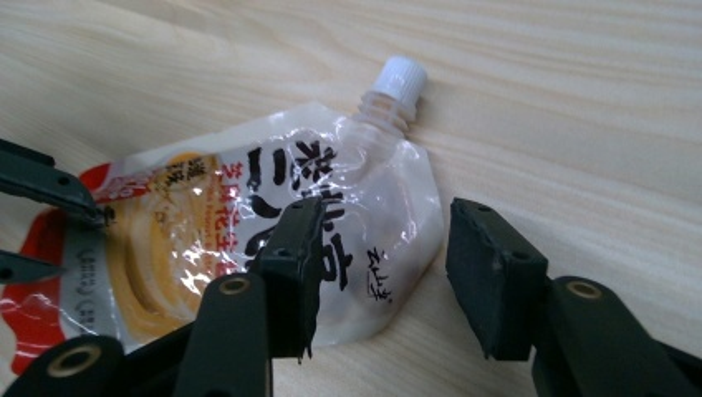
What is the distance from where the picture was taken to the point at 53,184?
13.1 cm

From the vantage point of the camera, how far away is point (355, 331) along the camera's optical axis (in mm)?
117

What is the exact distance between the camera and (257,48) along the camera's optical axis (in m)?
0.183

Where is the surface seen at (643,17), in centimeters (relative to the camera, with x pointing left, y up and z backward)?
(-11.0, 6.8, -13.4)

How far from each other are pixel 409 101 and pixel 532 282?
8.5 cm

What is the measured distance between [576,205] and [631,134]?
0.104 ft

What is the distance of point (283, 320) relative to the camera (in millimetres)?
71

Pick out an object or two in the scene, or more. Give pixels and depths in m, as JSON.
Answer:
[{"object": "pouch", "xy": [249, 240], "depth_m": 0.125}]

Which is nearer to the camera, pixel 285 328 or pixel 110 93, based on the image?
pixel 285 328

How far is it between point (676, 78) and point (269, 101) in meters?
0.156

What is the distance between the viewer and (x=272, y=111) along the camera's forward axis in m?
0.165

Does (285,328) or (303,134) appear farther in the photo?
(303,134)

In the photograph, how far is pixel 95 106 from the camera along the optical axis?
0.658ft

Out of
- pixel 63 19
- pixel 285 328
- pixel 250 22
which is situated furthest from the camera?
pixel 63 19

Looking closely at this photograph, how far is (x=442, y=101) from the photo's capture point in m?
0.143

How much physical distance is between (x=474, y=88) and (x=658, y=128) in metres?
0.061

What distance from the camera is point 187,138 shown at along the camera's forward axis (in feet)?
0.566

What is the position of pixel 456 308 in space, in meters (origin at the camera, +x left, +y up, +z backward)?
(-0.034, -0.035, -0.115)
